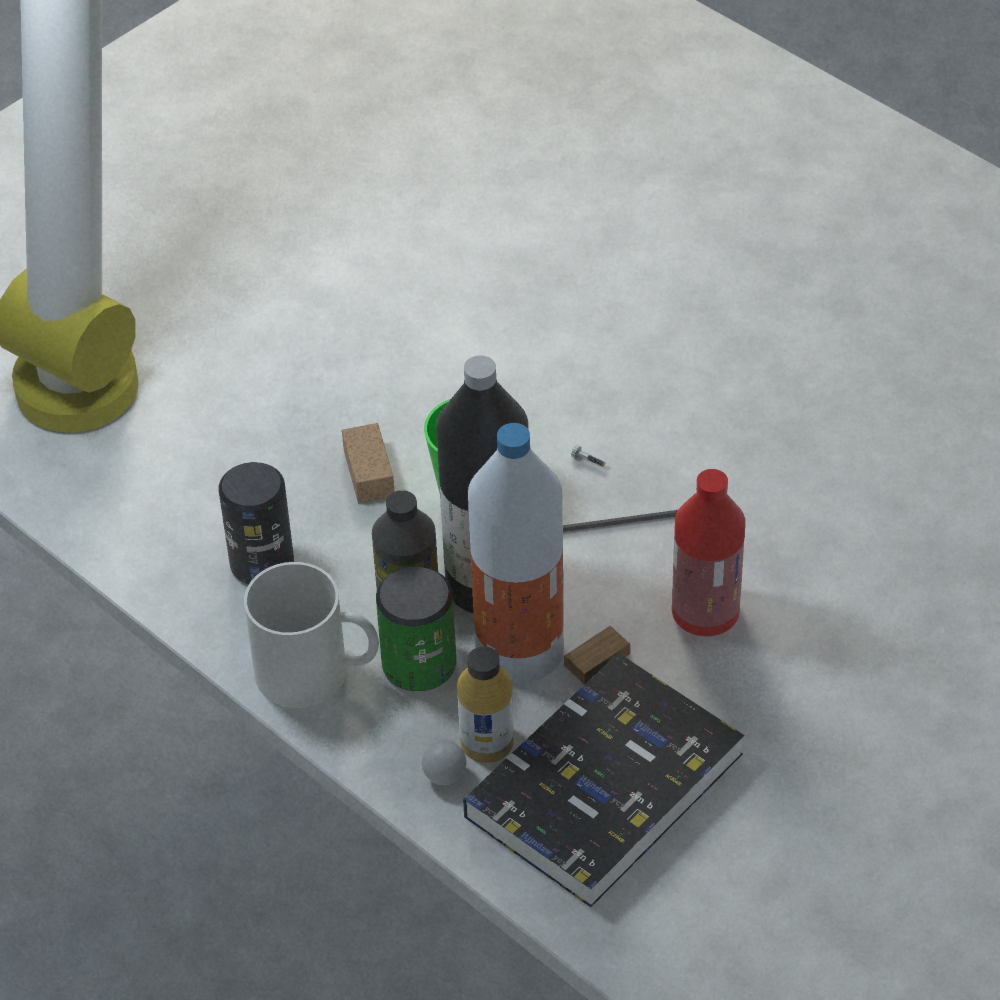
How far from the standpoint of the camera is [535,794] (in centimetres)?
253.9

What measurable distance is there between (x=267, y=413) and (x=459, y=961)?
3.113ft

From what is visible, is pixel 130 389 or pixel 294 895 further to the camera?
pixel 294 895

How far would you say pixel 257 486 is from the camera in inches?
105.62

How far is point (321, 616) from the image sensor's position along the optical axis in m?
2.675

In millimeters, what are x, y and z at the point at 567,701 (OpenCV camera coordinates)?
(65, 194, 2611)

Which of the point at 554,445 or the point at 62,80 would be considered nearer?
the point at 62,80

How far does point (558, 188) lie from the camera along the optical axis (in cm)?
314.7

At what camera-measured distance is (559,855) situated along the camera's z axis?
2.493 m

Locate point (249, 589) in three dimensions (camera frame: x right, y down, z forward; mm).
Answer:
(-241, 86, 2605)

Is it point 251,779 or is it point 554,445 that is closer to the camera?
point 554,445

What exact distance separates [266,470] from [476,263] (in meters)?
0.485

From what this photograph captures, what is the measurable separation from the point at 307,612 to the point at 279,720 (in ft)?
0.370

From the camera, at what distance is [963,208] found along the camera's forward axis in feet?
10.199

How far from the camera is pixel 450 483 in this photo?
259.6cm

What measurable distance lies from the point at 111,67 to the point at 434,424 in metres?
0.813

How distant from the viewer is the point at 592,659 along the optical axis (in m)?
2.661
